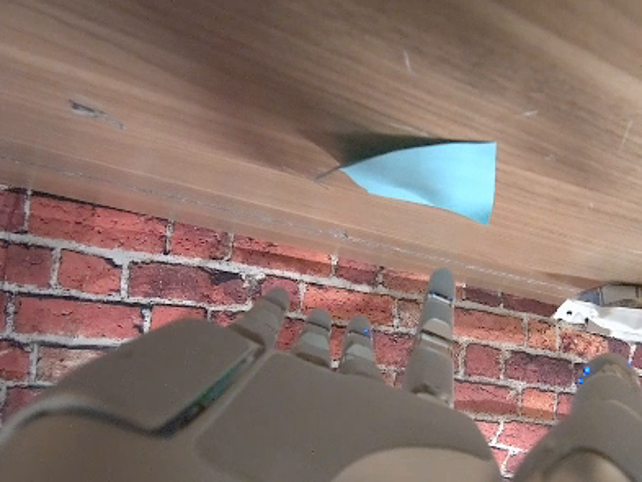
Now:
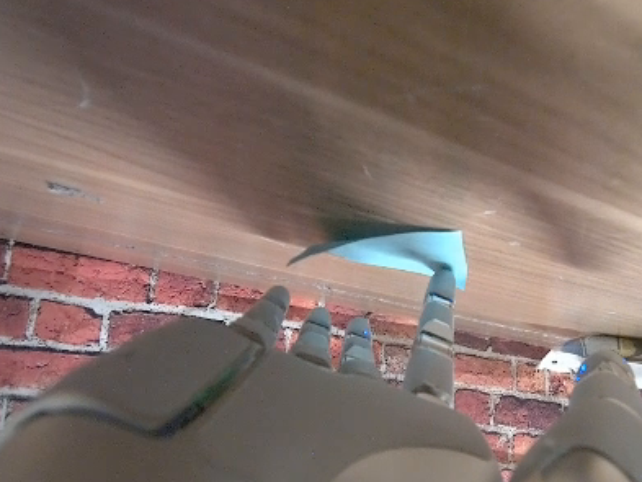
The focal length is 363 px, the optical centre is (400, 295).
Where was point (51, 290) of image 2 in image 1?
[71, 239]
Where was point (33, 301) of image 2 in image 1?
[54, 251]
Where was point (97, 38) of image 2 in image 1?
out of view
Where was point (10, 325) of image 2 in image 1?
[34, 274]
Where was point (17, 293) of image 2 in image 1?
[38, 242]
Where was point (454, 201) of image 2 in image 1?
[494, 99]
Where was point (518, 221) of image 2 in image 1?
[558, 124]
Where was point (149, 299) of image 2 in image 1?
[166, 251]
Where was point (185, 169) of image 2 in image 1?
[213, 72]
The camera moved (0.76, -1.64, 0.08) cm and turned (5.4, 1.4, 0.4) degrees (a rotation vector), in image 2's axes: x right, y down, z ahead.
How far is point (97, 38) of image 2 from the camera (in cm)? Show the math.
In image 1: out of view, so can't triangulate
Estimated depth ~ 6.5 cm
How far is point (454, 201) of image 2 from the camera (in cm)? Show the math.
In image 1: (494, 99)
Lens distortion: small, but non-square pixels can throw off triangulation
Estimated depth ~ 10.9 cm
